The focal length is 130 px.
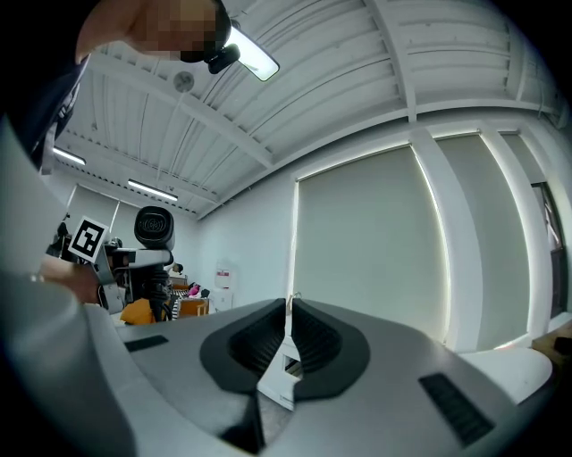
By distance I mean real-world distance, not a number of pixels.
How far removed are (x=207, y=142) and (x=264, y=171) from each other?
3.279 ft

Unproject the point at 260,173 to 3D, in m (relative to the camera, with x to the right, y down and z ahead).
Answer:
(-0.448, -0.913, 2.114)

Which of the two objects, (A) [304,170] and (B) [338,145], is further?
(A) [304,170]

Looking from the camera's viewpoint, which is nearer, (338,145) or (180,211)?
(338,145)

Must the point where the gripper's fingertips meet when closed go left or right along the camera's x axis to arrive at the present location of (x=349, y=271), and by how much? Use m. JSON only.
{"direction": "right", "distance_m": 0.626}

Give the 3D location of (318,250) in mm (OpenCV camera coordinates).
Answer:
(360, 252, 1537)

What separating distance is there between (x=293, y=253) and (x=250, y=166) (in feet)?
5.455

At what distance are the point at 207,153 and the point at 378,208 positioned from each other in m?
2.571

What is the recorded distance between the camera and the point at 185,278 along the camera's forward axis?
139.84 inches

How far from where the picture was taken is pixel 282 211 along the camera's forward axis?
5.989 feet

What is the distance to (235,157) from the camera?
2.006m

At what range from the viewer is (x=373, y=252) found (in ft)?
3.856

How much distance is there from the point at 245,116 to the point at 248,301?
98.31 inches

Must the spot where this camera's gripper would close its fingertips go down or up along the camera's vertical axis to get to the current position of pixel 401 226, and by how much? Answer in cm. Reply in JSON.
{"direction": "up", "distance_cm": 7.7}

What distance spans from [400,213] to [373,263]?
0.565 meters

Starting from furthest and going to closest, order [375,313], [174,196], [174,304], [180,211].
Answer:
[180,211]
[174,196]
[174,304]
[375,313]

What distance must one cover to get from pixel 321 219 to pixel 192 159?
7.870 feet

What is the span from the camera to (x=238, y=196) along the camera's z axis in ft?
9.188

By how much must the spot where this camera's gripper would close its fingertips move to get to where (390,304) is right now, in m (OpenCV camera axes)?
(0.922, 0.628, 0.835)

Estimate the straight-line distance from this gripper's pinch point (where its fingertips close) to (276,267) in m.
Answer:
1.590

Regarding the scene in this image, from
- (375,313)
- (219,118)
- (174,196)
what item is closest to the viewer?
(375,313)

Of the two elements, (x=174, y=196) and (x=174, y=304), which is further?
(x=174, y=196)

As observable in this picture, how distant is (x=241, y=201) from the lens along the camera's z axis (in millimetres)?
2640

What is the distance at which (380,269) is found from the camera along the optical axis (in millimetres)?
1090

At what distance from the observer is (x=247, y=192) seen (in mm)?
2602

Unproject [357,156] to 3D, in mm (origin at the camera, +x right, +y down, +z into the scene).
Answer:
(883, -922, 1492)

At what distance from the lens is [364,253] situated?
1.225 m
